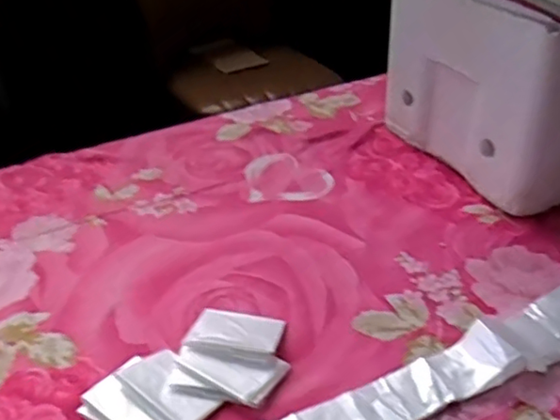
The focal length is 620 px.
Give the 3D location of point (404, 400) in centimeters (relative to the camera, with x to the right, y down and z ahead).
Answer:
(10.5, 16.1, 52.9)

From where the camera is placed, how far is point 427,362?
557mm

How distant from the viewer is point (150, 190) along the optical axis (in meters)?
0.804

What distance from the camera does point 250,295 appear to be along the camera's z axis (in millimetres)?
647

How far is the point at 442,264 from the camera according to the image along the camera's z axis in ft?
2.225

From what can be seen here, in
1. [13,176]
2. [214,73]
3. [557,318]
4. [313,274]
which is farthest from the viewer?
[214,73]

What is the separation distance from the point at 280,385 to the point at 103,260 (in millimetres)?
262

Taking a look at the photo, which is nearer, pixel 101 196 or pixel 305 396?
pixel 305 396

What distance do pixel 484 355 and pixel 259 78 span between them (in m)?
1.101

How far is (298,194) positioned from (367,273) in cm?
16.8

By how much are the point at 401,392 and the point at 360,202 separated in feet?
0.960

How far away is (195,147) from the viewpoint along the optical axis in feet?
2.935

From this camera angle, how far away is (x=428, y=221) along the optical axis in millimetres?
739

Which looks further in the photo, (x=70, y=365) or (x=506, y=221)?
(x=506, y=221)

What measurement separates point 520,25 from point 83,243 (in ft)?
1.744

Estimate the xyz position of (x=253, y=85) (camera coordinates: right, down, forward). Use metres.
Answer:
(-0.064, -0.304, 1.507)

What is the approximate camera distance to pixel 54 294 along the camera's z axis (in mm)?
650

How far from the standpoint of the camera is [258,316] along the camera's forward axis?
2.040 feet

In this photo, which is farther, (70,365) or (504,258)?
(504,258)

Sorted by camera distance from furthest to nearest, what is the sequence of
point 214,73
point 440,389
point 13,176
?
point 214,73, point 13,176, point 440,389

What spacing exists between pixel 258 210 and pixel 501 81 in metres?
0.315

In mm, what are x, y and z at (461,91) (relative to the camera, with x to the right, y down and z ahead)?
(217, -142, 751)

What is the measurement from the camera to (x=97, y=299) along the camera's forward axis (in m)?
0.646
